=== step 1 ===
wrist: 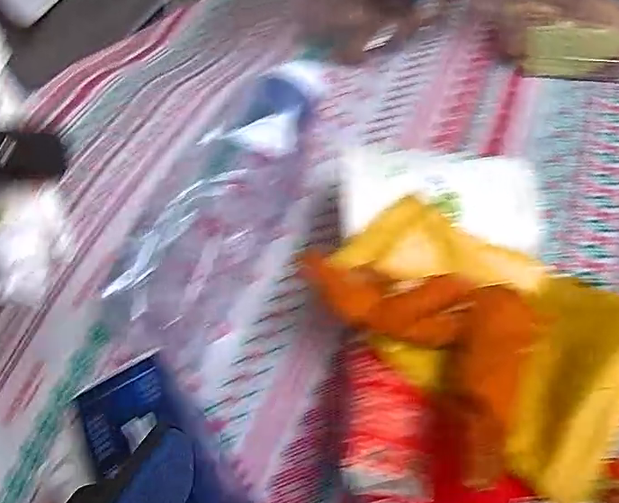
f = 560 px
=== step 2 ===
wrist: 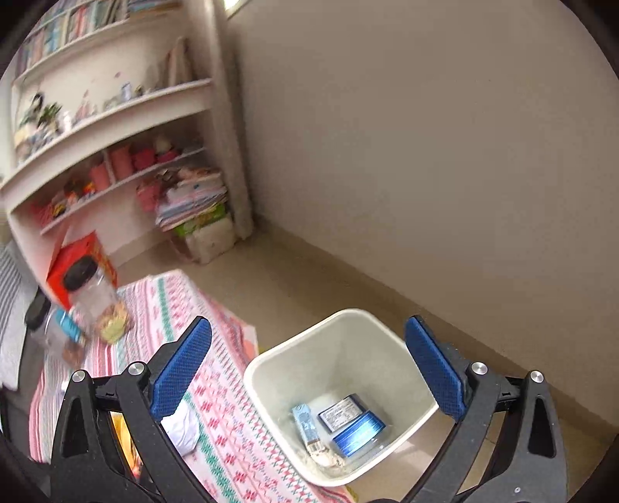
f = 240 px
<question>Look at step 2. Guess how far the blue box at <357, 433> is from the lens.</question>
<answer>36.4 cm</answer>
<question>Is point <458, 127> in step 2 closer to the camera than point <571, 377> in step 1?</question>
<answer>No</answer>
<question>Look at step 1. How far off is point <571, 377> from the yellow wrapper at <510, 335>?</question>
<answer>2.6 cm</answer>
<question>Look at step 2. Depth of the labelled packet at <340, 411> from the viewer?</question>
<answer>41.5 cm</answer>
